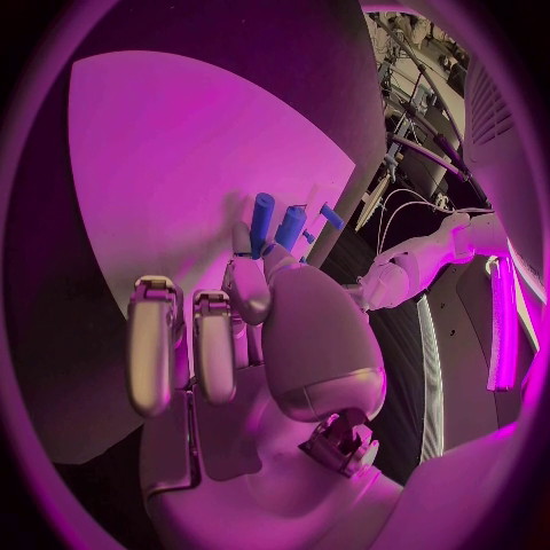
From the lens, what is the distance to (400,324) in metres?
1.516

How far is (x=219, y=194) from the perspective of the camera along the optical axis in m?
0.102

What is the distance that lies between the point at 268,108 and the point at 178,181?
0.239 feet

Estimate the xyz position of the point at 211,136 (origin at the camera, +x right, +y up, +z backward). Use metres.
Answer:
(-0.035, 0.064, -0.072)

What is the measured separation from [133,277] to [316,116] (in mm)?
193

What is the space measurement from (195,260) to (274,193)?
9.1cm

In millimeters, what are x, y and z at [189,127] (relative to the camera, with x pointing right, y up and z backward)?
(-43, 62, -60)

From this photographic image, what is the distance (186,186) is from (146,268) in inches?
2.09

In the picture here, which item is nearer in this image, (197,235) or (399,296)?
(197,235)

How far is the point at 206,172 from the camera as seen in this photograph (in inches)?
3.31

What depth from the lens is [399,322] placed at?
60.16 inches

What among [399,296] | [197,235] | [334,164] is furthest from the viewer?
[399,296]

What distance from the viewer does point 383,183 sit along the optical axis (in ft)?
3.814

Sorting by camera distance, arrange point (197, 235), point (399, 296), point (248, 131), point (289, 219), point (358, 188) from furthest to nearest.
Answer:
point (358, 188) > point (399, 296) > point (289, 219) > point (197, 235) > point (248, 131)

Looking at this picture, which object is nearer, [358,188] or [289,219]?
[289,219]

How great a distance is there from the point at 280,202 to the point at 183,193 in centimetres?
8.6

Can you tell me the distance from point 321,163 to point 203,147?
0.510ft

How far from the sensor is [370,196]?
1.285 m

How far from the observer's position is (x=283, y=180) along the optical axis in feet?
0.470

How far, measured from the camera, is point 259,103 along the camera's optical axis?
0.254 feet

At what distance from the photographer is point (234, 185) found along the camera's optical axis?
10.6 cm

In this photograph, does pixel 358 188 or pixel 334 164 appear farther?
pixel 358 188

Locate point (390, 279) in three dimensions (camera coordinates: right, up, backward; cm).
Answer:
(27.8, -0.8, -29.6)
